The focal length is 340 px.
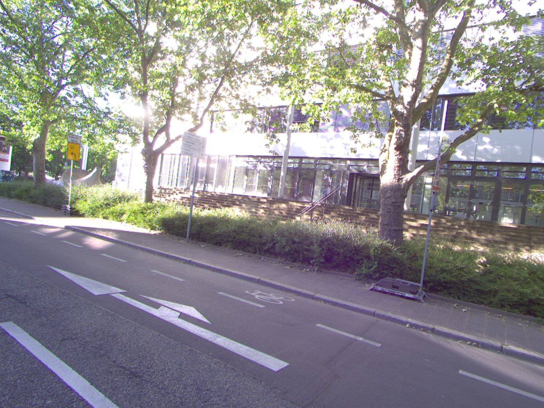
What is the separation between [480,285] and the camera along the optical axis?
710 cm

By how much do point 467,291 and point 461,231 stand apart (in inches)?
309

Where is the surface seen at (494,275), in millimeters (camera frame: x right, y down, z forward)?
(5040, 1573, 7338)

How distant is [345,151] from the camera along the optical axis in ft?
73.6

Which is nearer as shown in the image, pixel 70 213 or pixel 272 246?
pixel 272 246

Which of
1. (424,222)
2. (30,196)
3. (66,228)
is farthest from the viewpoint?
(30,196)

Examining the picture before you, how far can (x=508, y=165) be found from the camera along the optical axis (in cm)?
1734

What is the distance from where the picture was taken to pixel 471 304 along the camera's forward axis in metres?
6.76

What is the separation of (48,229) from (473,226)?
16.1 metres

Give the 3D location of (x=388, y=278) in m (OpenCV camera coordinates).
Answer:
(2.81, 1.72, 7.90)

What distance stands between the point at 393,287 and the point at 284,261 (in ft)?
10.5

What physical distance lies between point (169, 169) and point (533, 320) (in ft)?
102

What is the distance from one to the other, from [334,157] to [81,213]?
15214 mm

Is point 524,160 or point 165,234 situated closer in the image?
point 165,234

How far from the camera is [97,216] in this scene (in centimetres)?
1496

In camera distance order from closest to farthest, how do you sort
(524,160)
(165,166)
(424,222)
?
(424,222)
(524,160)
(165,166)

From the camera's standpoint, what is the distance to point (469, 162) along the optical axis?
18.4m

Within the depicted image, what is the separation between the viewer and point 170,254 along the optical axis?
30.2 feet

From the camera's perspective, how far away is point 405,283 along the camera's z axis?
283 inches

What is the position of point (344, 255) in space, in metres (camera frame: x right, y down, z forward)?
(1.86, 1.26, 8.43)

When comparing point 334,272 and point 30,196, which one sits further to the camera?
point 30,196

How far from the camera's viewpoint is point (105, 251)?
28.9ft

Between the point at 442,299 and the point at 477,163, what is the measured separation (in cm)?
1415
